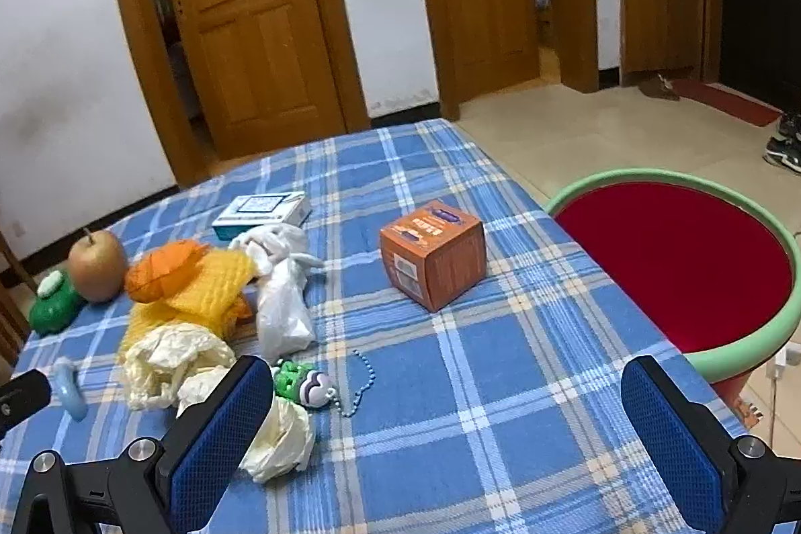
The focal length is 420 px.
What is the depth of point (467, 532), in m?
0.14
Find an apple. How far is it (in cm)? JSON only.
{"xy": [95, 260], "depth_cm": 27.7}
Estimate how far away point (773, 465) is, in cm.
5.3
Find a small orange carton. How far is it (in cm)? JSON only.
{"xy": [435, 248], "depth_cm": 23.2}
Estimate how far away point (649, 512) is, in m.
0.14
